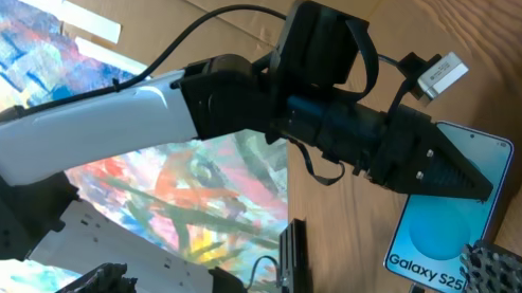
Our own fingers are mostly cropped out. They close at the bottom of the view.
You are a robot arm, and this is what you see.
Is the phone at column 445, row 223 sitting left or right of the fingertips? Right, that's it.
Please tell me the depth of the phone at column 445, row 223 as seen from the camera. 301 mm or so.
